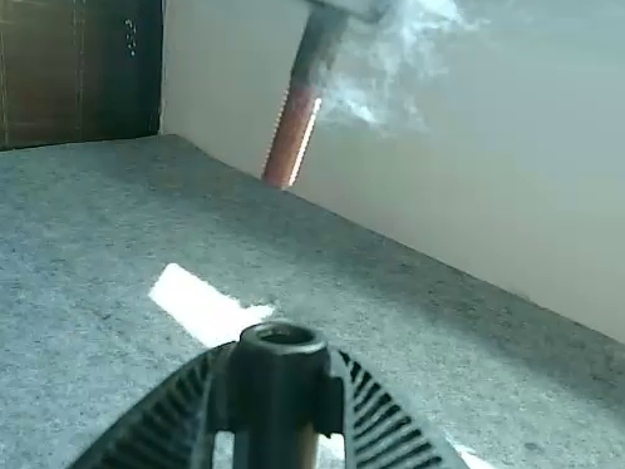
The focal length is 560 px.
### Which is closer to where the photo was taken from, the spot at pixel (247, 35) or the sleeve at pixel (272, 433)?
The sleeve at pixel (272, 433)

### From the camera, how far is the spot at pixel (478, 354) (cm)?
Approx. 39.6 centimeters

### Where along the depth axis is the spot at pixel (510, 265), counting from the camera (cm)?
Approx. 49.0 centimeters

